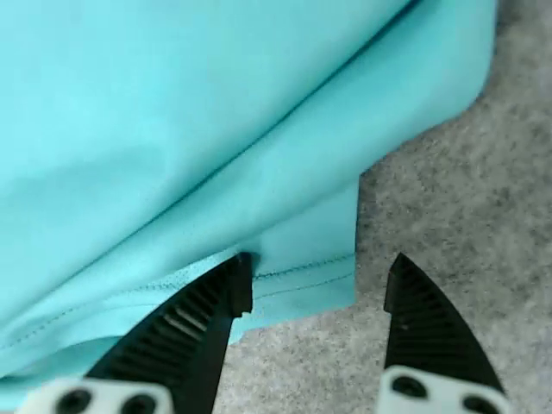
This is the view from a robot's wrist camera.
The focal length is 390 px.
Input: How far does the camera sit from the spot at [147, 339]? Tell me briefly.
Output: Its depth is about 0.092 metres.
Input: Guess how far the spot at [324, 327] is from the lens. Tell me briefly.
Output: Around 0.155 metres.
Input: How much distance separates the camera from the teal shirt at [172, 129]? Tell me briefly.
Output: 0.113 metres, roughly.
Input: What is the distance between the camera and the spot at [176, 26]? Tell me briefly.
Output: Its depth is about 0.104 metres.
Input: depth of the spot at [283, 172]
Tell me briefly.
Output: Its depth is about 0.113 metres.
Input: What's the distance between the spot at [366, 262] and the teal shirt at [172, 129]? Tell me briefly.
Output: I'd say 0.082 metres.
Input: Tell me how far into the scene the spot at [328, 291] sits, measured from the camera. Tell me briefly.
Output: Around 0.147 metres.
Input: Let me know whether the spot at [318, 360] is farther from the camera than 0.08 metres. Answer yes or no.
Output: Yes
